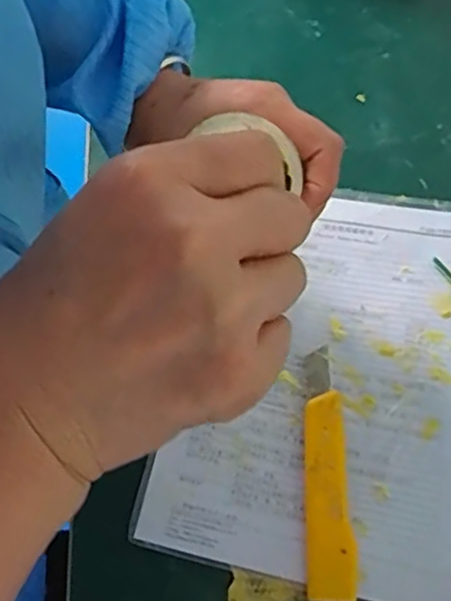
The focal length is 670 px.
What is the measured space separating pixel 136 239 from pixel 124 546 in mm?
323

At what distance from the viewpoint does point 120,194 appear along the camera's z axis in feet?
0.578

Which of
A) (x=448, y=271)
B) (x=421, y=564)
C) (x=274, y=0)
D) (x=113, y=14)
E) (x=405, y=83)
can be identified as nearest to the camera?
(x=113, y=14)

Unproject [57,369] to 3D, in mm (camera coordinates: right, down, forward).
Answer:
(-46, 19, 179)

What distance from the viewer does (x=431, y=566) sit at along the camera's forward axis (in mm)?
434

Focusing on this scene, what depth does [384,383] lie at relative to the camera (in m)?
0.493

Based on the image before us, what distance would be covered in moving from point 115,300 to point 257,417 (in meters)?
0.322

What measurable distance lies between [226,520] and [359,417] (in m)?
0.120

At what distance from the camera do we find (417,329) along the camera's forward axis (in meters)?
0.509

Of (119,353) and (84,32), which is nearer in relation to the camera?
(119,353)

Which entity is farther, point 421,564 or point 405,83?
point 405,83

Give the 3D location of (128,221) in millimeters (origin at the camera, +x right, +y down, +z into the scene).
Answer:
(-25, -21, 174)

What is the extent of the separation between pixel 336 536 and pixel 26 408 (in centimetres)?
30.8

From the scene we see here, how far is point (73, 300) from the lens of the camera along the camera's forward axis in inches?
6.97

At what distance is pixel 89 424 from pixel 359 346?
355mm

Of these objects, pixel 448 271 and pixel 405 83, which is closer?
pixel 448 271

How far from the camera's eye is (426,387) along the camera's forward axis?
49.0cm

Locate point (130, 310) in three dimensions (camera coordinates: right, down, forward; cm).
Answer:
(-2.5, 0.3, 17.4)

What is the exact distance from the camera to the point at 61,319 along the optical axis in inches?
7.01

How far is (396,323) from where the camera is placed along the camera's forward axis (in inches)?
20.20

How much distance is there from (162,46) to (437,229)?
29.1cm

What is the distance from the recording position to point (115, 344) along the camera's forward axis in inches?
6.92

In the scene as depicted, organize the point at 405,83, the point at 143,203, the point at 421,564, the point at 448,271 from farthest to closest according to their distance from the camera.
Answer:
the point at 405,83 → the point at 448,271 → the point at 421,564 → the point at 143,203
